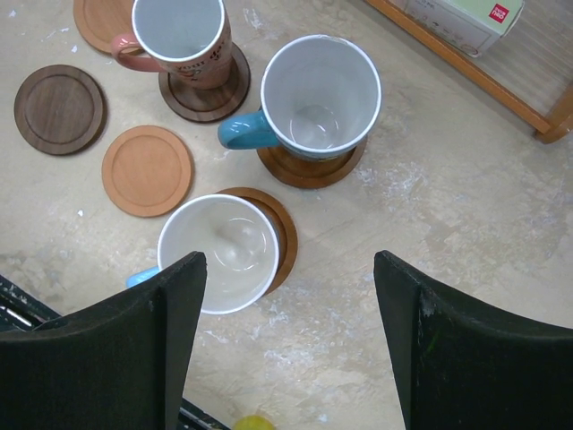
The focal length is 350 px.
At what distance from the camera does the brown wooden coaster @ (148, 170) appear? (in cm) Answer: Approximately 34.4 centimeters.
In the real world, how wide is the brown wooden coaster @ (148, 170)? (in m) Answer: Probably around 0.091 meters.
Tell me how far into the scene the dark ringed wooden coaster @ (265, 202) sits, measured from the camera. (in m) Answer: That's 0.341 meters.
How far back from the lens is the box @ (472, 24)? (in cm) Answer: Close to 29.9 centimeters.
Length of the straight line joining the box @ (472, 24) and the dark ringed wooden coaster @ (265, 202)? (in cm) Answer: I get 23.9 centimeters.
